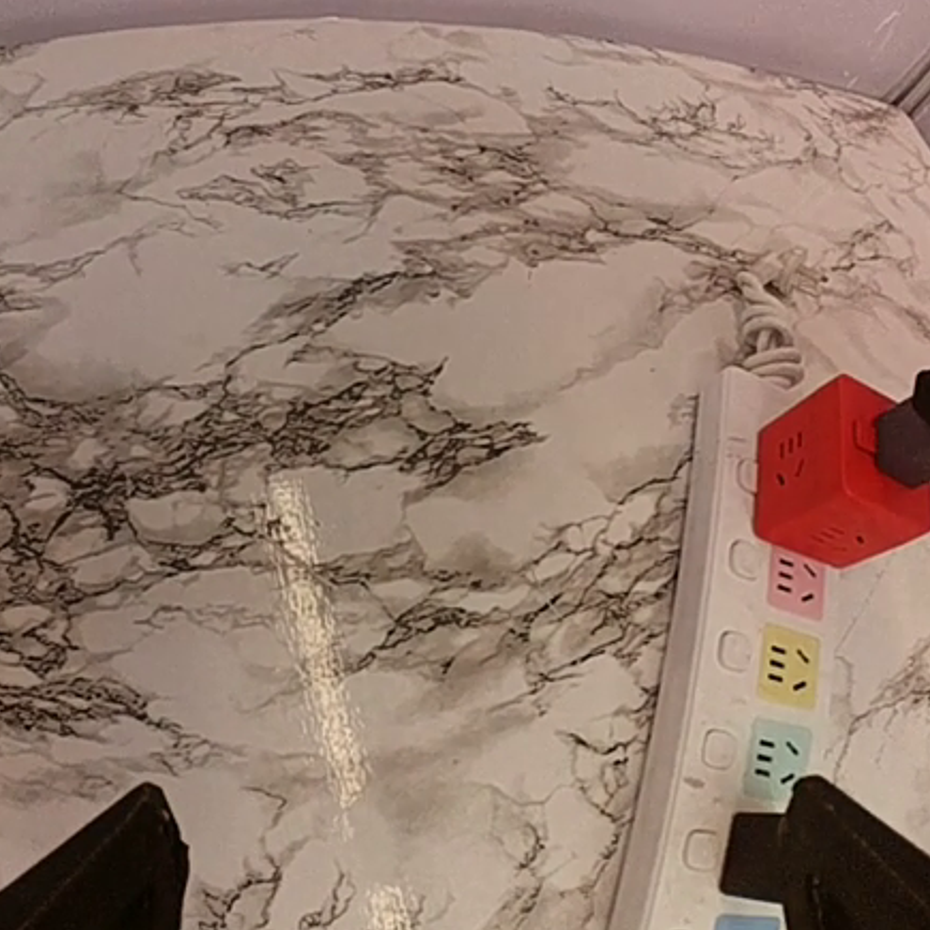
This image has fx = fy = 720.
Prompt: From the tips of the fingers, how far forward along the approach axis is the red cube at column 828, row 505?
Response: Still 17.3 cm.

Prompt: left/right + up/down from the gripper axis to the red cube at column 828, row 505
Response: Move the gripper 14.2 cm to the right and 4.2 cm down.

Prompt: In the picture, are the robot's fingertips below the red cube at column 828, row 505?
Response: Yes.

